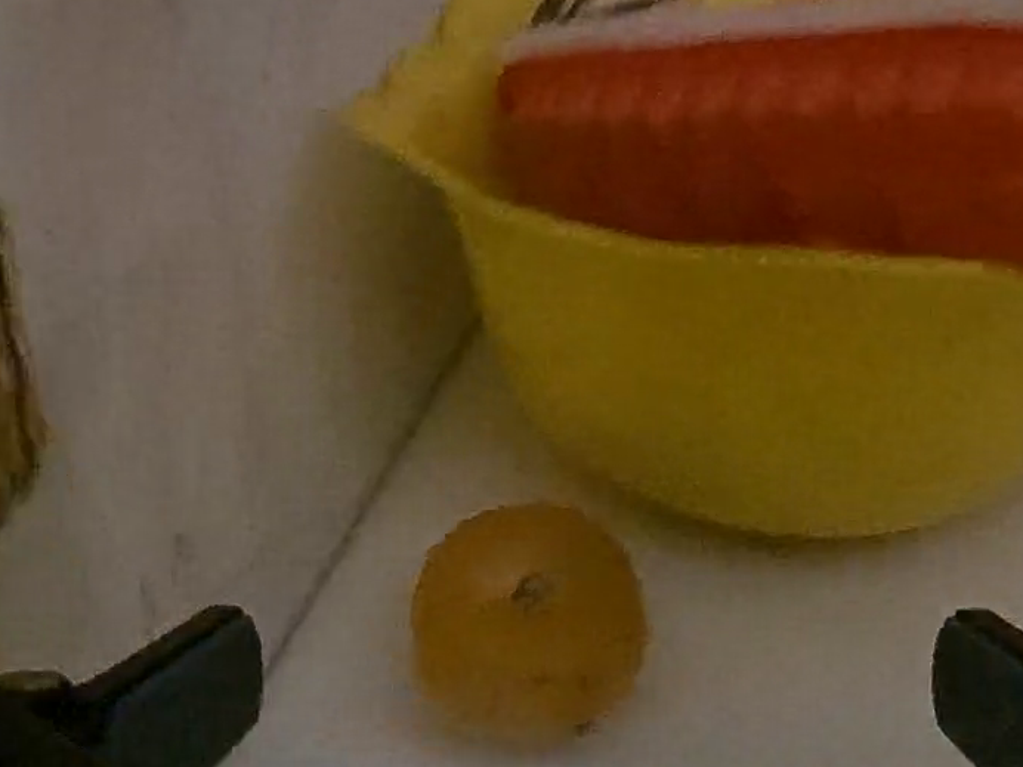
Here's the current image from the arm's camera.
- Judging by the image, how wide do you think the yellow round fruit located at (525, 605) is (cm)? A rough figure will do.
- 4 cm.
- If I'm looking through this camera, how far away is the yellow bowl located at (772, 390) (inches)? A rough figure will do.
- 8 in.
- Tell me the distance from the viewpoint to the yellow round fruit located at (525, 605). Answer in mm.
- 200 mm.
